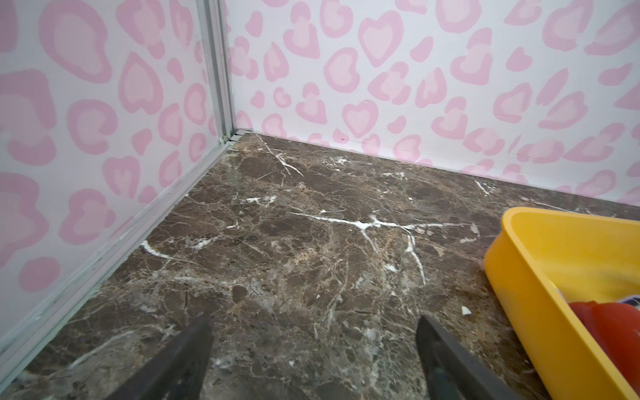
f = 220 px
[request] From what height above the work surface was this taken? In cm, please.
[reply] Approximately 22.2 centimetres.
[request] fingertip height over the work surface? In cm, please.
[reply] Approximately 12.2 centimetres.
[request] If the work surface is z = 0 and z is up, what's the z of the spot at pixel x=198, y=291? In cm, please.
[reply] Approximately 0.0 centimetres.
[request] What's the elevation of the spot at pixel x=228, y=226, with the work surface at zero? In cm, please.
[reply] Approximately 0.0 centimetres.
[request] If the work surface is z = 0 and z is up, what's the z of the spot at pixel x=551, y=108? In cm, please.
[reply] Approximately 12.3 centimetres.
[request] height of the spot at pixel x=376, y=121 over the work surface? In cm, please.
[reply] Approximately 5.2 centimetres.
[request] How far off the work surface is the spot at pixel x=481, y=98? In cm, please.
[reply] Approximately 12.1 centimetres.
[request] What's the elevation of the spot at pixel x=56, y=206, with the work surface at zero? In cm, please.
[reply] Approximately 3.5 centimetres.
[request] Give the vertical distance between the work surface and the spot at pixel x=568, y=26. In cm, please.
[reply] Approximately 22.9 centimetres.
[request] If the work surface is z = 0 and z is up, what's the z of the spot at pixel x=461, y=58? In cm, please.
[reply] Approximately 17.3 centimetres.
